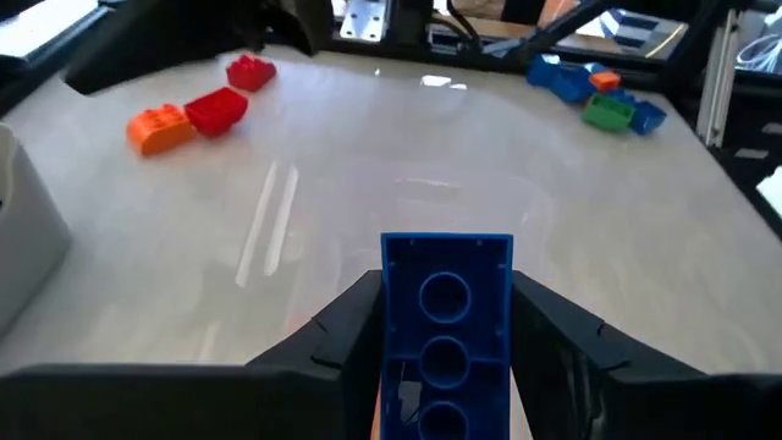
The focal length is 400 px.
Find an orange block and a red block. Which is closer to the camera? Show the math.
Orange block: pixel (161, 128), depth ≈ 33.6 cm
Red block: pixel (251, 72), depth ≈ 41.5 cm
Depths: 33.6 < 41.5
Closer to the camera: orange block
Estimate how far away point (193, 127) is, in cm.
36.0
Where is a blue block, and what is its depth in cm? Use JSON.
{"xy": [446, 269], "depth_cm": 9.6}
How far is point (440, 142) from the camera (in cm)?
40.1
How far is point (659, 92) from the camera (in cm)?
52.7
